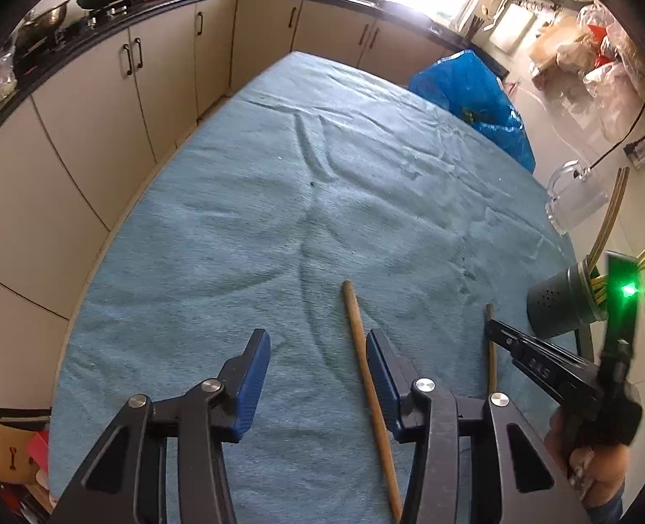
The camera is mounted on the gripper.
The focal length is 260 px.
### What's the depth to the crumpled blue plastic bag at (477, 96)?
Roughly 54.3 cm

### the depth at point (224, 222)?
Roughly 18.9 cm

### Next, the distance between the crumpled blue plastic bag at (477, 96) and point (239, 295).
Roughly 81.4 cm

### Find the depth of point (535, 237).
Roughly 31.6 cm

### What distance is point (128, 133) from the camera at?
Roughly 67.6 cm

